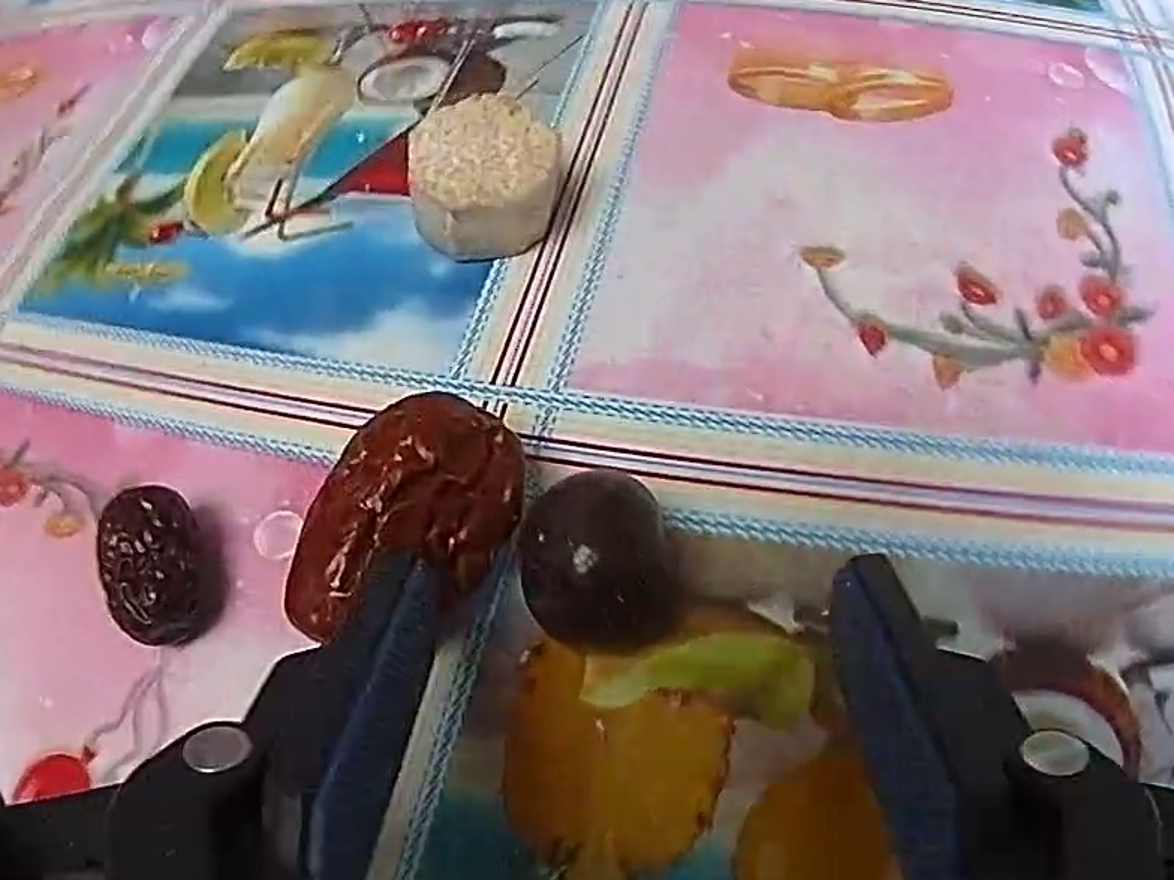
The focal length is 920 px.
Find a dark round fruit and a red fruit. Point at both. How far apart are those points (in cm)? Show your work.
Dark round fruit: pixel (595, 557), depth ≈ 12.5 cm
Red fruit: pixel (45, 774), depth ≈ 12.1 cm
Gap across the image ≈ 10.5 cm
Depth gap = 12.5 − 12.1 = 0.4 cm
Straight-line distance = √(gap across the image² + depth gap²) = √(10.5² + 0.4²) = 10.5 cm
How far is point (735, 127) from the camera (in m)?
0.207
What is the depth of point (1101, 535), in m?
0.136
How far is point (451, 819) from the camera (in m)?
0.118
